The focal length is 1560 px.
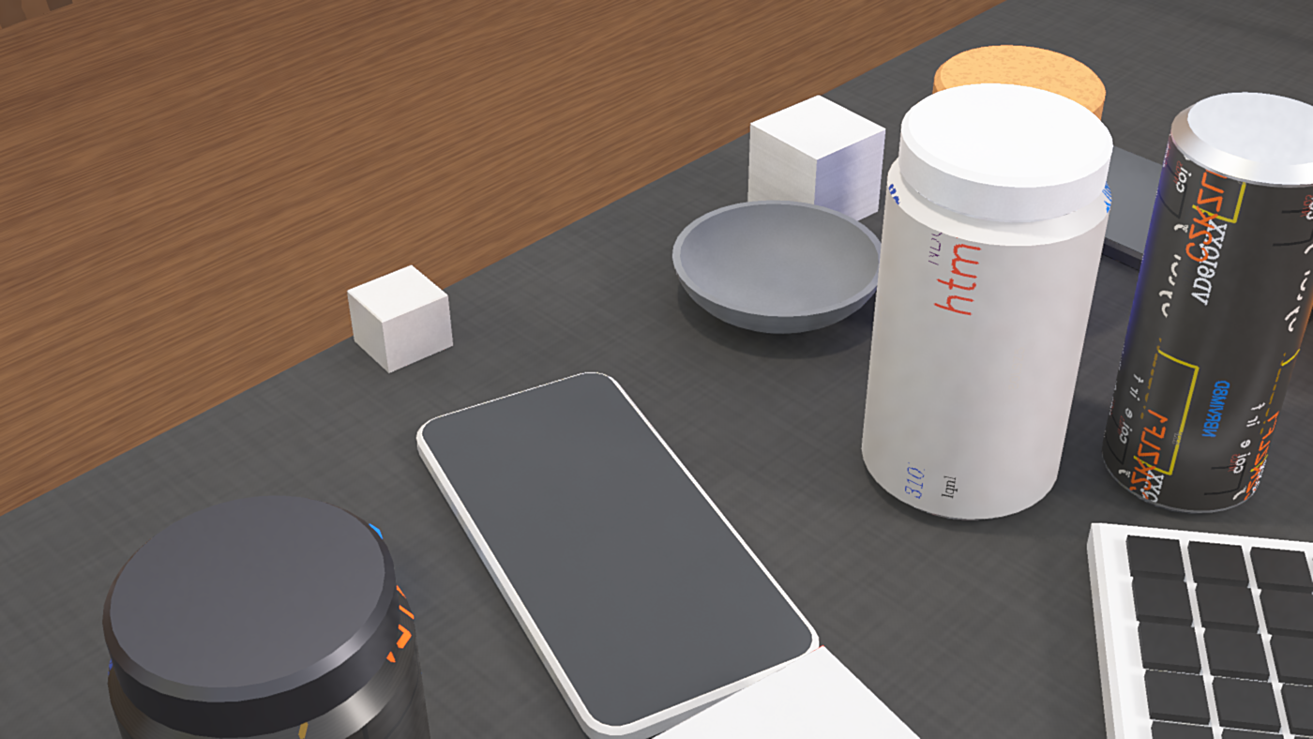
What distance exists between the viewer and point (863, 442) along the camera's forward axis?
54.1 cm

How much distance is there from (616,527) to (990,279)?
0.145m

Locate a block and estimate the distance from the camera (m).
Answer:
(817, 158), 0.640 m

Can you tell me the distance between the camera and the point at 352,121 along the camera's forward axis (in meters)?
2.493

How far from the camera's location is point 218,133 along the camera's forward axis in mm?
2463

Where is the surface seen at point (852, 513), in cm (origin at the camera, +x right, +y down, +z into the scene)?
(6.6, 4.9, 52.7)

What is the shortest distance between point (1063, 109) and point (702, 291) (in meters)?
0.168

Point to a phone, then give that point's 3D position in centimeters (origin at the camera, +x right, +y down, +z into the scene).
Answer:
(611, 555), at (-1.5, 6.0, 50.0)

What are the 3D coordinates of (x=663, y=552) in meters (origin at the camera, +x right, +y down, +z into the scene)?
(0.002, 0.059, 0.501)

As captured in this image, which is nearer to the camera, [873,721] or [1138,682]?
[873,721]

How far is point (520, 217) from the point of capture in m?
2.258

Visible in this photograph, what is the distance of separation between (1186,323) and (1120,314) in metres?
0.139

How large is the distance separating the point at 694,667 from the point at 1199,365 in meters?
0.184

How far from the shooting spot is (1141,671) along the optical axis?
45.2 centimetres

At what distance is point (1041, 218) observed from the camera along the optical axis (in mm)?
450

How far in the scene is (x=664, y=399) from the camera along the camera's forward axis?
22.73 inches

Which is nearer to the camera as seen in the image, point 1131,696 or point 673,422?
point 1131,696

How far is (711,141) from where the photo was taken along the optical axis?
243.6 centimetres

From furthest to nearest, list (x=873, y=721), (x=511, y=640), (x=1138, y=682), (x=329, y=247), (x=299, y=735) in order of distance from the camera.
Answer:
(x=329, y=247) → (x=511, y=640) → (x=1138, y=682) → (x=873, y=721) → (x=299, y=735)
